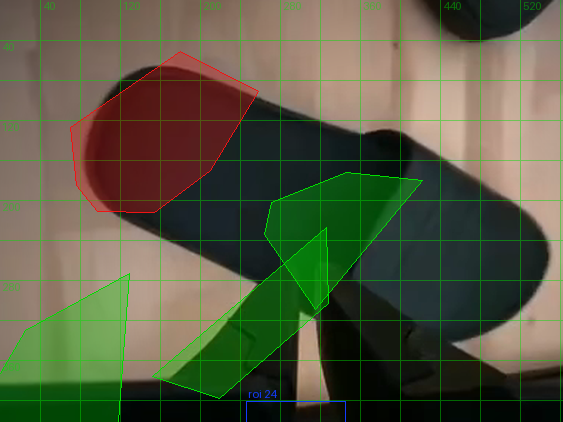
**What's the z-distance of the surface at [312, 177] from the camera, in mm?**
The surface at [312, 177] has a depth from the camera of 269 millimetres.

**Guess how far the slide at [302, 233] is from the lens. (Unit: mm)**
In camera coordinates, the slide at [302, 233] has a depth of 273 millimetres.

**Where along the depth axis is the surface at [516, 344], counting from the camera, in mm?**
Seen from the camera, the surface at [516, 344] lies at a depth of 329 millimetres.

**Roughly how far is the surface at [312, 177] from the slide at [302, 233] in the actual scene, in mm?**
The Euclidean distance from the surface at [312, 177] to the slide at [302, 233] measures 32 millimetres.

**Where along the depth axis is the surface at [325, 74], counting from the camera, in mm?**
By my estimate, the surface at [325, 74] is 267 millimetres from the camera.

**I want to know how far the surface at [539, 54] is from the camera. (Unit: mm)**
Relative to the camera, the surface at [539, 54] sits at a depth of 299 millimetres.

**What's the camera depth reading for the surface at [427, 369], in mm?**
The camera sees the surface at [427, 369] at a depth of 62 millimetres.

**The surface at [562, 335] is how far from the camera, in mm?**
The camera sees the surface at [562, 335] at a depth of 339 millimetres.

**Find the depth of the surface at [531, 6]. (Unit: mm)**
Relative to the camera, the surface at [531, 6] sits at a depth of 265 millimetres.

